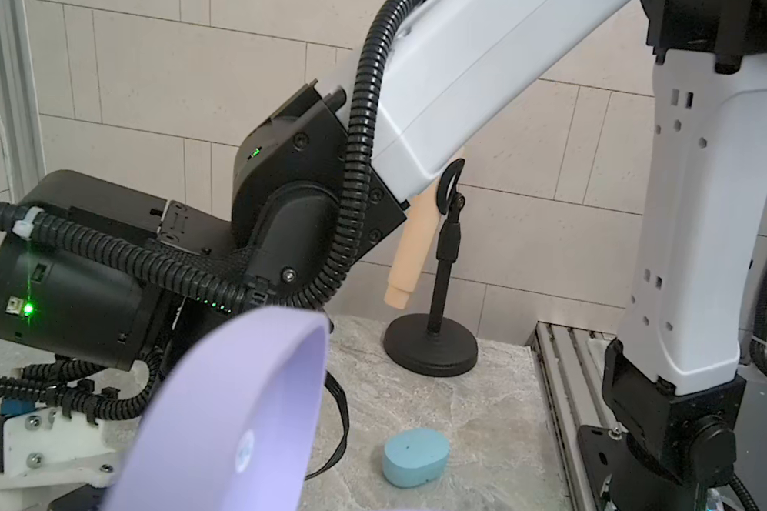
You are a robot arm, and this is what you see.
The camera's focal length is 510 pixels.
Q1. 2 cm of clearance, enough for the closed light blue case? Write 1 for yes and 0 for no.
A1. 0

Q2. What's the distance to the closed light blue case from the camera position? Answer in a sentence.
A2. Measured from the camera, the closed light blue case is 43.5 cm away.

